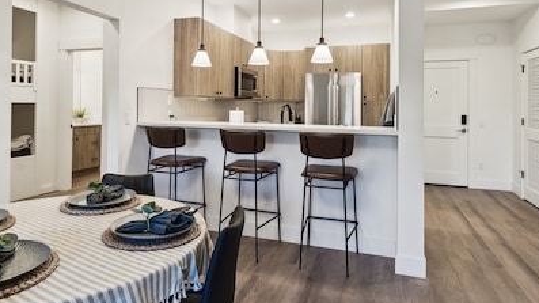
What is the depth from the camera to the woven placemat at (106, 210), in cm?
169.6
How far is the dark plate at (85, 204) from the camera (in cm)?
176.4
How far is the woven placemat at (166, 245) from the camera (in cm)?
129.5
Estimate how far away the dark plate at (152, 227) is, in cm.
129.6
